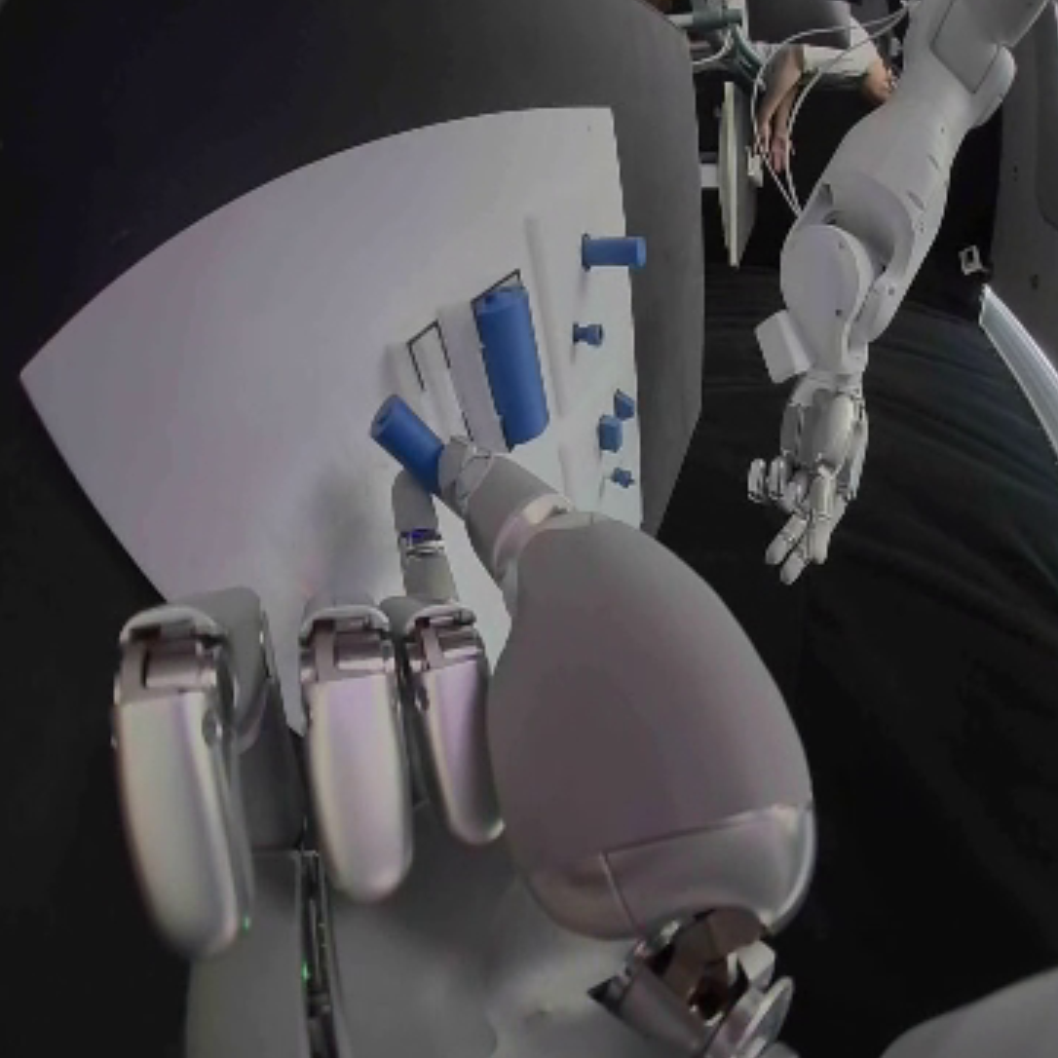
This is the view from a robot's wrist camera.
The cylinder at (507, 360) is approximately 2.5 cm in width.
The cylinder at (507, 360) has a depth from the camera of 17.4 cm.
